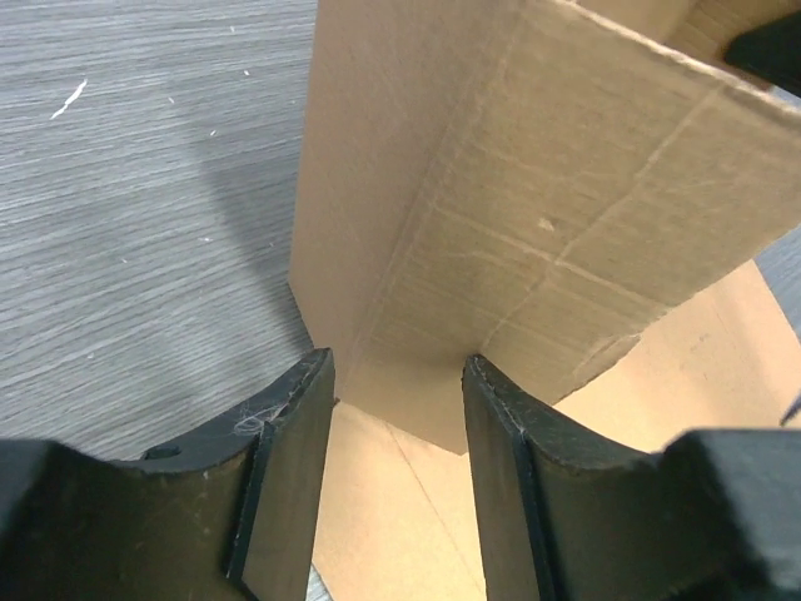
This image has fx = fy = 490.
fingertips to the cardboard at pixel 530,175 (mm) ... 75
